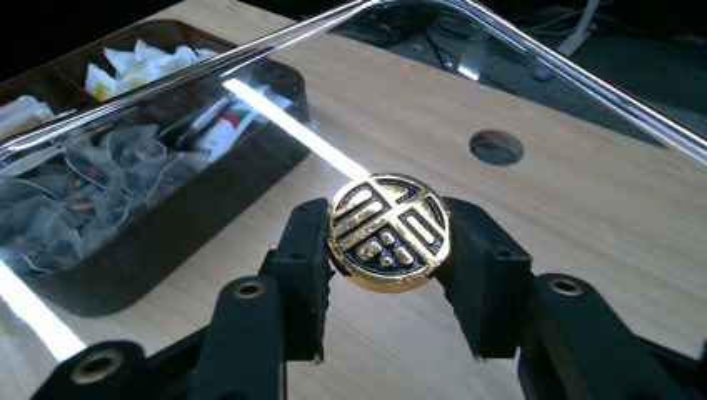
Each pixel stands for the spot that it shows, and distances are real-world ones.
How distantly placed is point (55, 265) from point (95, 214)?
0.04m

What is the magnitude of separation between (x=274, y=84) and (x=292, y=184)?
0.320 feet

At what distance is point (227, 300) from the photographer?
0.06m

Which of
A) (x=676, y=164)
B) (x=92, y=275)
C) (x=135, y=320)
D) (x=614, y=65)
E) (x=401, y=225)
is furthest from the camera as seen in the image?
(x=614, y=65)

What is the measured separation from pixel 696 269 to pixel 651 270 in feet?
0.10

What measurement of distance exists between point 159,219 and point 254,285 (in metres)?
0.20

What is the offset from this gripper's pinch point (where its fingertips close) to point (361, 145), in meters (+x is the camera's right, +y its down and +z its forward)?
(-0.001, -0.059, 0.240)

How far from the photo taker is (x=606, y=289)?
0.819ft

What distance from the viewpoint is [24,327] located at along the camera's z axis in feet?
0.83

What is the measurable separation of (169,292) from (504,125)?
1.093 feet

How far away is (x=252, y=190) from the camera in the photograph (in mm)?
305

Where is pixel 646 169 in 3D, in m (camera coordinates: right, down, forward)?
(0.258, -0.027, 0.316)

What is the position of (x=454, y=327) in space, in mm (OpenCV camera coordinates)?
(67, 84, 239)

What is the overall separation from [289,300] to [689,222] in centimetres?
34.4

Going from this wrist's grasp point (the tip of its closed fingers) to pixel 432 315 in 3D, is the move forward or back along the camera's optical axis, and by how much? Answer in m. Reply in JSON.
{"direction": "forward", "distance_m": 0.132}

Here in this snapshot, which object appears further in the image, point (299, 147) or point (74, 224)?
point (299, 147)

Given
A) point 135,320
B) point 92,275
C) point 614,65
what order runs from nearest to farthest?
1. point 92,275
2. point 135,320
3. point 614,65

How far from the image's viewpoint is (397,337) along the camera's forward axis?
0.24m

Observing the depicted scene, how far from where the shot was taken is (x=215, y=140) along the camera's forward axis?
0.30 metres

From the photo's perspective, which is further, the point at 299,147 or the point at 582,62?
the point at 582,62

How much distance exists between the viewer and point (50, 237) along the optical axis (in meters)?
0.24

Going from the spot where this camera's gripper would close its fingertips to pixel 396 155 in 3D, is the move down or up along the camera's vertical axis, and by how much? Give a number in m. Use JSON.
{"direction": "up", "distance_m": 0.048}

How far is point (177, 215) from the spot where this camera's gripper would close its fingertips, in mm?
192

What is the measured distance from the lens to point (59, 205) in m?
0.25

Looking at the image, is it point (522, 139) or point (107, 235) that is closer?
point (107, 235)

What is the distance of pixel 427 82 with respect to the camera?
412 millimetres

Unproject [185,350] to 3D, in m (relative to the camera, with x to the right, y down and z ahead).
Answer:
(-0.029, 0.026, 0.062)
